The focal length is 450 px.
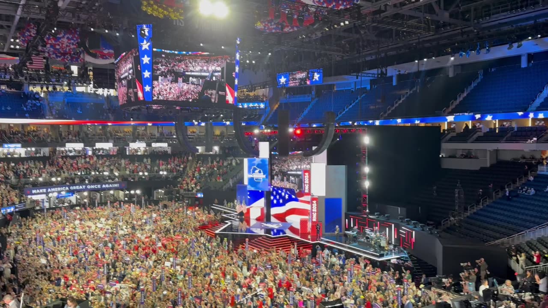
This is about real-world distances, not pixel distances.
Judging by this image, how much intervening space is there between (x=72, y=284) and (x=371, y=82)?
25.6m

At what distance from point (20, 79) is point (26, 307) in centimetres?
1923

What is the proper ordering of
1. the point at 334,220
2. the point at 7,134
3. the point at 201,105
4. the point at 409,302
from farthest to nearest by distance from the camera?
the point at 7,134 > the point at 334,220 > the point at 201,105 > the point at 409,302

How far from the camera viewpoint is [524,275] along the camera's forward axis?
46.2 feet

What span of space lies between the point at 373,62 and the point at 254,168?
12295 mm

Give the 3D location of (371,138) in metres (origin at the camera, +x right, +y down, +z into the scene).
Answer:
(5.04, -0.78, 23.38)

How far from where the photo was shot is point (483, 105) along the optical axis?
79.3 ft

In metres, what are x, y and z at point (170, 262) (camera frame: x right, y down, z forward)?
(-3.66, 3.83, 16.06)

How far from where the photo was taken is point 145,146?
3975 centimetres

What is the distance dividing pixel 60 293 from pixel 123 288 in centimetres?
176

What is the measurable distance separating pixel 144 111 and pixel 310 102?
13.9 metres

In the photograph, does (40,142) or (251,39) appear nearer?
(251,39)

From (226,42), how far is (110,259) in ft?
31.7

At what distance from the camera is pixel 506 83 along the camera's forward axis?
24.2 m

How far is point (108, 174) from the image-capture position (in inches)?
1328

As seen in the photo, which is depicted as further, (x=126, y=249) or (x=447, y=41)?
(x=447, y=41)

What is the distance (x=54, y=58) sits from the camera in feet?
74.1

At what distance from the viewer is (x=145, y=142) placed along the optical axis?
3897 cm

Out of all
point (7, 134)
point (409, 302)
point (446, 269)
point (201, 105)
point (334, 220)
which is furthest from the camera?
point (7, 134)

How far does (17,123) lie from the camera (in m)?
36.3

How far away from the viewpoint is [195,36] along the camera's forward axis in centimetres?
1847

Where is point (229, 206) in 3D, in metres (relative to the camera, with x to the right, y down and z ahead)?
(-3.05, 3.58, 30.97)

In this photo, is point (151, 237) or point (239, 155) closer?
point (151, 237)
